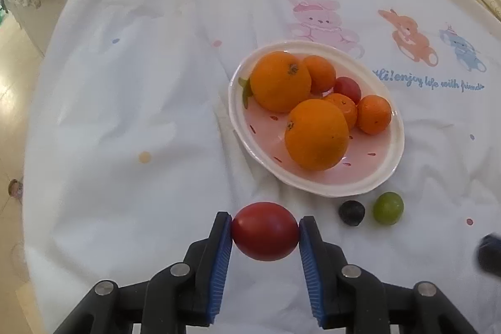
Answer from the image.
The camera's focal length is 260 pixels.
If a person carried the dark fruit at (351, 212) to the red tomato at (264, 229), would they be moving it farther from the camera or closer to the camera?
closer
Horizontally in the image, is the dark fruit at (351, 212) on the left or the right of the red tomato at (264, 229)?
right
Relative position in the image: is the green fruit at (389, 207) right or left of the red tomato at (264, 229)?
right
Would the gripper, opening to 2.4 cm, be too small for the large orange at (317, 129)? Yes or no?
yes
